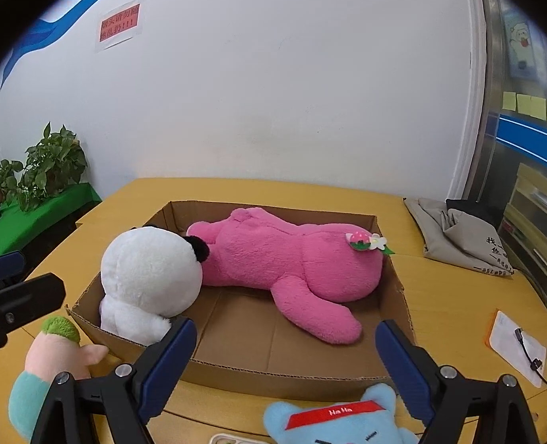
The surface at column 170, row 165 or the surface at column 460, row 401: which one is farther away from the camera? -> the surface at column 170, row 165
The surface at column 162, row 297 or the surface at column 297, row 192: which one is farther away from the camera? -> the surface at column 297, row 192
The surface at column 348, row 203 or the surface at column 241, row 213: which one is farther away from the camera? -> the surface at column 348, row 203
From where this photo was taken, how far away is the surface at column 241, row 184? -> roughly 84.8 centimetres
